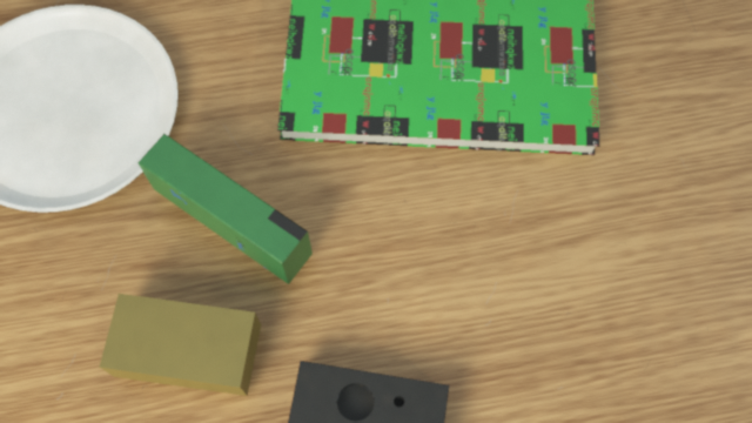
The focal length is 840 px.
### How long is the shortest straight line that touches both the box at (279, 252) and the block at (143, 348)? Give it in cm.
3 cm

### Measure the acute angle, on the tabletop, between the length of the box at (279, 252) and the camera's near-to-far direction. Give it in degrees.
55 deg

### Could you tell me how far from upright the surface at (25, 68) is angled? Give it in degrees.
90 deg

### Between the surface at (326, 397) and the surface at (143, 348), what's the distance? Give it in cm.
10 cm

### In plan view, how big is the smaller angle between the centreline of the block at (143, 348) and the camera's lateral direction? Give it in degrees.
8 deg

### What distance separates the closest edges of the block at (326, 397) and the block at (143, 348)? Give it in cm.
3 cm

